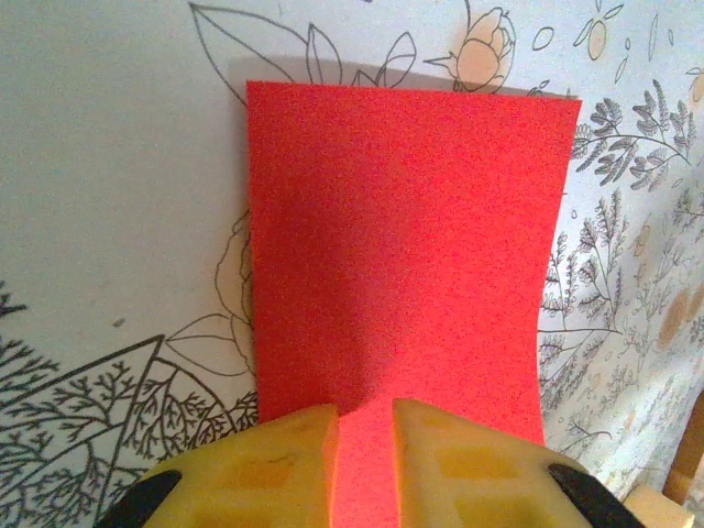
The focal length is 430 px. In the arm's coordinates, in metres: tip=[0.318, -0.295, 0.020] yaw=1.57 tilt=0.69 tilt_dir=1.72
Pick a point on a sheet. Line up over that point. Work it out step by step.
Sheet: pixel (407, 242)
Spot straight below the gripper: (360, 418)
Offset right in the picture: about 0.012 m
Offset up in the picture: about 0.038 m
Picture right, in the arm's axes = (cos(yaw), sin(yaw)) = (cos(1.57), sin(1.57)) = (0.001, 1.000)
Picture up, in the arm's axes = (-sin(yaw), cos(yaw)) = (-1.000, 0.001)
Move = offset right * picture right + offset up * picture up = 0.012 * (0.001, 1.000) + 0.038 * (-1.000, 0.001) = (-0.038, 0.012) m
Goal = tip + move = (0.318, -0.295) + (-0.038, 0.012) = (0.280, -0.283) m
Length of the move = sqrt((-0.038)^2 + 0.012^2) = 0.040 m
Lined up before the move (within 0.02 m)? 0.040 >= 0.02, so no
